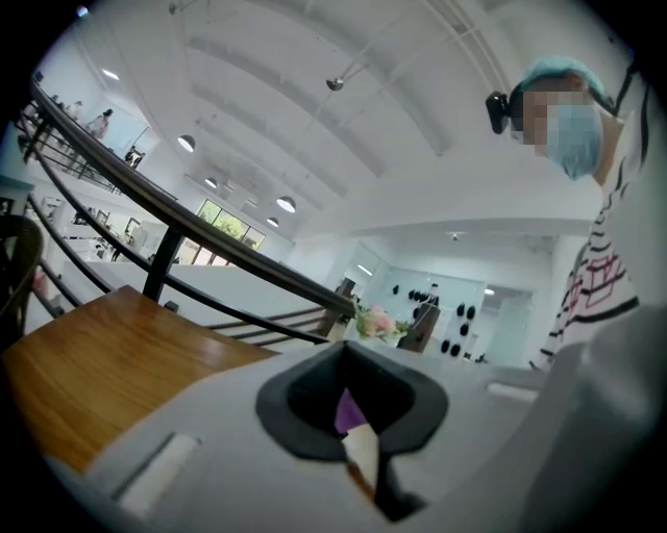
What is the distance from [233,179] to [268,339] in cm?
666.9

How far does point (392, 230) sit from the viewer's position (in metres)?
2.407

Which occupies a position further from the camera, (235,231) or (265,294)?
(235,231)

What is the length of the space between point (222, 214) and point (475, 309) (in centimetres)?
862.9

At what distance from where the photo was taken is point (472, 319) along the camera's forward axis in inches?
102.43

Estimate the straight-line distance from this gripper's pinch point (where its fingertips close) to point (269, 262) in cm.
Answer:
51.7

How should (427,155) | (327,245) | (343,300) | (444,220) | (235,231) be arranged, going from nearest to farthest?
(343,300), (444,220), (427,155), (327,245), (235,231)

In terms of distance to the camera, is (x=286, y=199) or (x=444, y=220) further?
(x=286, y=199)

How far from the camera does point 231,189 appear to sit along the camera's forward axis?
228.08 inches

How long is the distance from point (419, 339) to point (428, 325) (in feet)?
0.558

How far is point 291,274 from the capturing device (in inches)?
23.64

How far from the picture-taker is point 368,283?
463.8 cm

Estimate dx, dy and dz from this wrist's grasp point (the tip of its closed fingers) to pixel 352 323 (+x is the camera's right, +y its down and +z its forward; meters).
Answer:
(0.351, 1.494, 3.978)

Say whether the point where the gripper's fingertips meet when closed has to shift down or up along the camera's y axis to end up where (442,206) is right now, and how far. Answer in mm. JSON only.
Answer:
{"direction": "up", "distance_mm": 789}

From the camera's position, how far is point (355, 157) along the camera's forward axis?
3308mm

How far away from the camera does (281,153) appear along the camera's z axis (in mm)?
3848

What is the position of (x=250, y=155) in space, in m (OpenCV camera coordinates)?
(-2.885, -3.600, 4.097)

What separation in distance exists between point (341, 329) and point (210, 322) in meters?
3.291

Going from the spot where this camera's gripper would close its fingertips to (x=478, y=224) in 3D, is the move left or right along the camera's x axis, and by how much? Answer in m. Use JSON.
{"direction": "right", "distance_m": 1.433}

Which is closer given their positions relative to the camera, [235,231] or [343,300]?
[343,300]

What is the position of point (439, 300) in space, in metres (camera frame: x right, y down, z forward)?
(2.375, 0.821, 3.345)

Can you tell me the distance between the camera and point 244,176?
5.146m

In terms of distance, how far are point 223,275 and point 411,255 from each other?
4497 millimetres

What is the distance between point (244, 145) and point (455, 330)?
24.890ft

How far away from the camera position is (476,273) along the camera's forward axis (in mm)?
2844

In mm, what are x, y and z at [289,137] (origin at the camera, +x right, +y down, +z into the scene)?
(-1307, -3342, 3324)

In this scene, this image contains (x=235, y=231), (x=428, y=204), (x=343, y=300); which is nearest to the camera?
(x=343, y=300)
